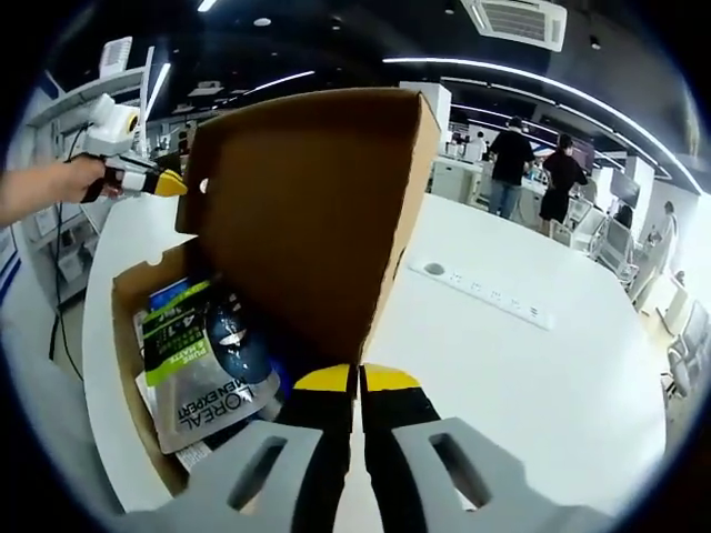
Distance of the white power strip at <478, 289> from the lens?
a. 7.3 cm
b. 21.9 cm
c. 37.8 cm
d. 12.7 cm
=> c.
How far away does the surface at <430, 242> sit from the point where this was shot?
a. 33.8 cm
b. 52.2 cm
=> b.
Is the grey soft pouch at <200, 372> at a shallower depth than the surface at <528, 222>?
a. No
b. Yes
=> b.
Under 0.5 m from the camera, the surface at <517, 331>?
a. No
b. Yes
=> b.
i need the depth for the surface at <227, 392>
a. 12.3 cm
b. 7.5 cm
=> a.
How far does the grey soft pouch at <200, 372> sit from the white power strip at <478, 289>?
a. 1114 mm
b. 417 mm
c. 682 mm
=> b.
